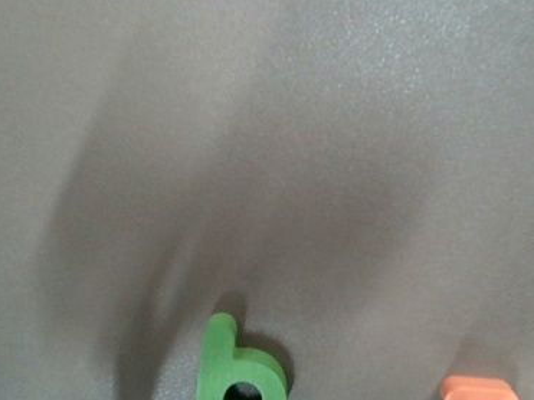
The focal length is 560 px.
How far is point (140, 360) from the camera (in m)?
0.153
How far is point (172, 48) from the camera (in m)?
0.138
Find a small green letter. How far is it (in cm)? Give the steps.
Position in the image: (226, 364)
Endpoints: (198, 374), (286, 384)
Apparent size = √((286 − 198)² + (384 − 374)²) = 89 px
Physical size ≈ 2.3 cm
Depth = focal length × physical size / apparent size = 560 × 2.3 / 89 = 14.5 cm
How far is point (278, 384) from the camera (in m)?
0.147
